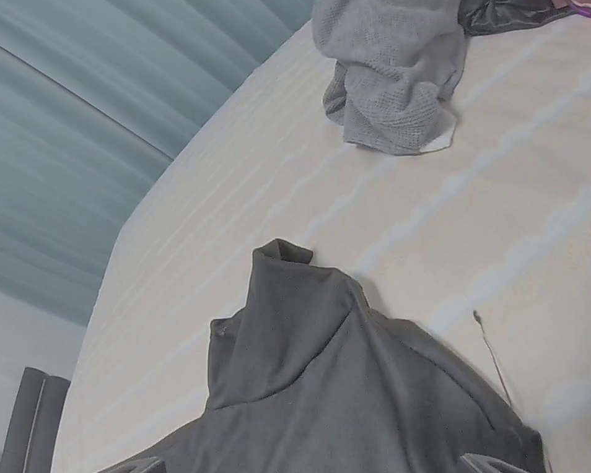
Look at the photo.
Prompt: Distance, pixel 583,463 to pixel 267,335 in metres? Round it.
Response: 0.20

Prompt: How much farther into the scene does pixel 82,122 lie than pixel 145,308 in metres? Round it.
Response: 0.78

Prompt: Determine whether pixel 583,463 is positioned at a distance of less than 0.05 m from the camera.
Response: No

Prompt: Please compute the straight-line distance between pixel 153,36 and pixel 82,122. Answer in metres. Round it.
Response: 0.51

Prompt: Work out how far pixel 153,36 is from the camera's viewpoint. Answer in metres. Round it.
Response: 1.18

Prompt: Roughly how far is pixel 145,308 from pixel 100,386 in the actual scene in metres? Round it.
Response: 0.21

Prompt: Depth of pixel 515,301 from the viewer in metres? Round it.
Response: 0.15

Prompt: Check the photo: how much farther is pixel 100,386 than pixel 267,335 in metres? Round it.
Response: 0.32

